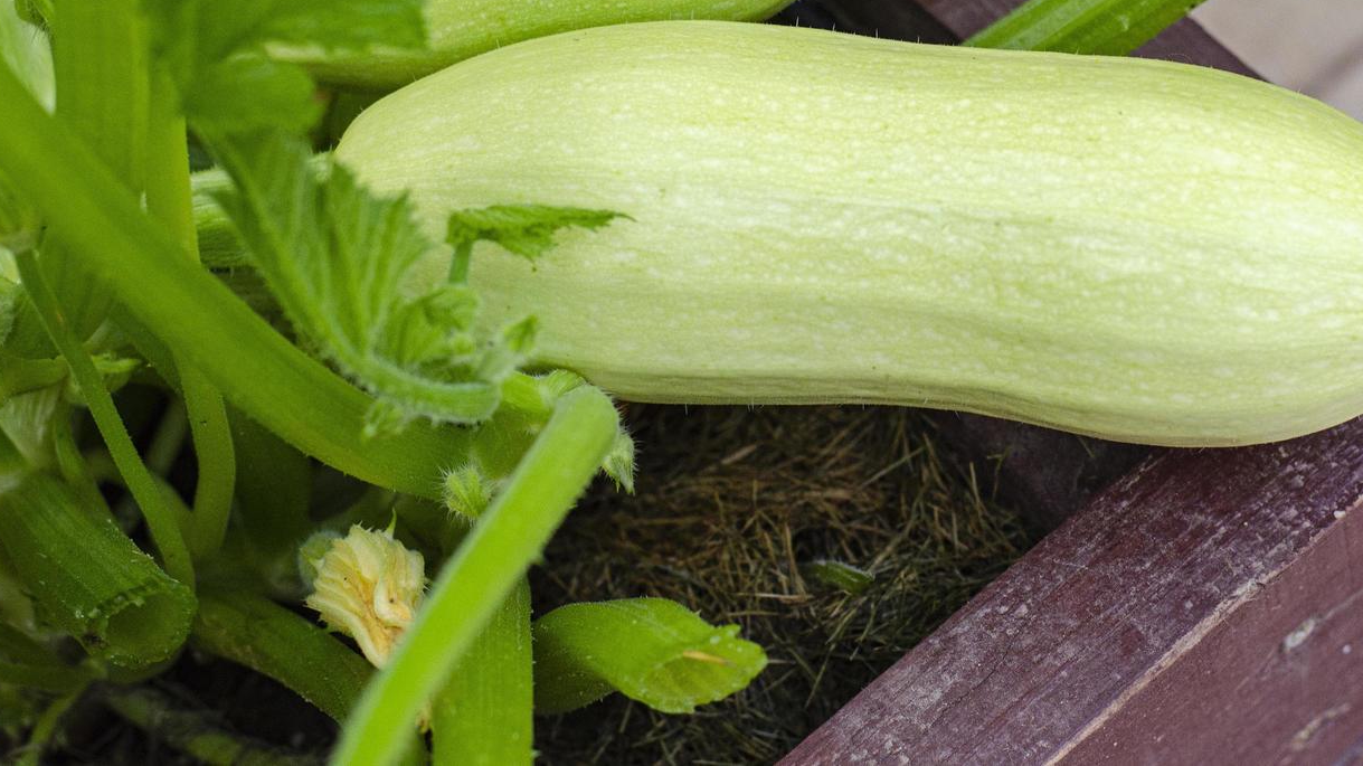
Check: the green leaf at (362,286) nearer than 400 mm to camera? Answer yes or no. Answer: No.
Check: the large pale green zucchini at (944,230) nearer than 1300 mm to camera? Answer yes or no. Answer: Yes.
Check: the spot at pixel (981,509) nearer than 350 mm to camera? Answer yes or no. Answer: No.
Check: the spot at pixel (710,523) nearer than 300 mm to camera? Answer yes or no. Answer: No.
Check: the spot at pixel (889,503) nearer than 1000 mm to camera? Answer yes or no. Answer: Yes.
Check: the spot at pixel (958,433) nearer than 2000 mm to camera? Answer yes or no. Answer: Yes.
